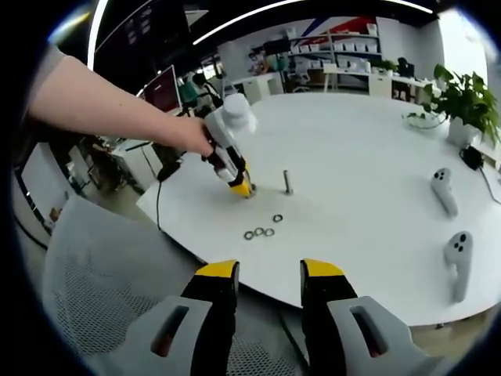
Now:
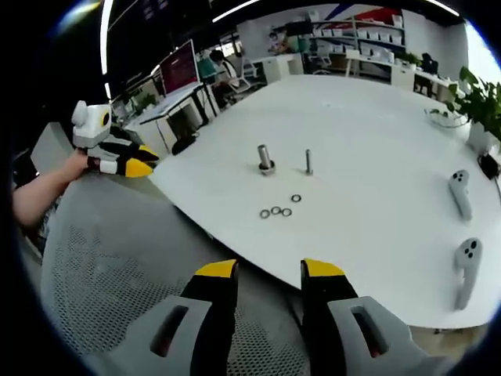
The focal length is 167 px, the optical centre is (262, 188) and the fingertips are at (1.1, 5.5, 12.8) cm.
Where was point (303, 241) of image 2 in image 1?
[289, 258]
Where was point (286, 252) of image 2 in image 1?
[273, 270]
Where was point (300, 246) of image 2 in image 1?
[288, 263]
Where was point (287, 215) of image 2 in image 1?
[270, 235]
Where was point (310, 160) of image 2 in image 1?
[289, 180]
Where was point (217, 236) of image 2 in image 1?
[206, 260]
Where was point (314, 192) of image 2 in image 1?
[296, 210]
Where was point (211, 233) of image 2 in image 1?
[201, 258]
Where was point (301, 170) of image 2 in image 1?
[281, 190]
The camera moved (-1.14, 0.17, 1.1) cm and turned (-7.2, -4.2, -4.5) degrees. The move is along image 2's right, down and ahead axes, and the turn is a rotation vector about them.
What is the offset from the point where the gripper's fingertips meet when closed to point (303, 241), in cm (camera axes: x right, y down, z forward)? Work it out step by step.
Match in image 1: (289, 258)
Lens distortion: small
Corrected for the turn = (289, 258) rotated by (7.2, 4.2, 4.5) degrees = (296, 237)
Parallax in x = 296 - 303 = -7 px, too small to triangulate
Estimated depth: about 24.8 cm
Right of the camera: about 6.4 cm
Down from the camera: about 8.4 cm
From the fingertips = (right, down, depth) - fingertips = (6.4, 8.4, 24.8) - (1.1, 5.5, 12.8) = (5.3, 2.9, 12.0) cm
Between the fingers? no
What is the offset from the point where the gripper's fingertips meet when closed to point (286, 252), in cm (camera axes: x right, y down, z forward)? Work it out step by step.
Match in image 1: (273, 270)
Lens distortion: small
Corrected for the turn = (273, 270) rotated by (7.2, 4.2, 4.5) degrees = (279, 247)
Parallax in x = 279 - 286 = -7 px, too small to triangulate
Estimated depth: about 24.3 cm
Right of the camera: about 3.6 cm
Down from the camera: about 9.9 cm
From the fingertips = (right, down, depth) - fingertips = (3.6, 9.9, 24.3) - (1.1, 5.5, 12.8) = (2.5, 4.4, 11.5) cm
Between the fingers? no
